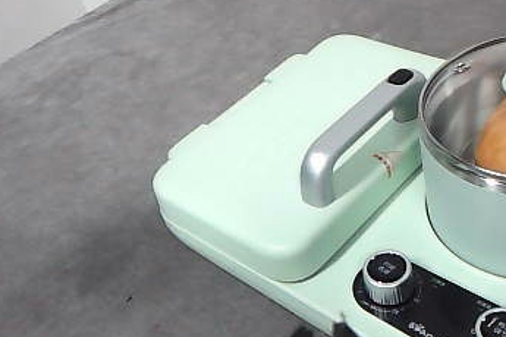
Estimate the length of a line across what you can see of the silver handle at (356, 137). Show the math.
True size ≈ 13.3 cm
Endpoints: (300, 193), (423, 73)
Size in pixels = √((423 - 300)² + (193 - 73)²) = 172 px
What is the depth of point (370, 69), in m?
0.577
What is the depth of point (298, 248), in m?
0.451
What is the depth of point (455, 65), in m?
0.465
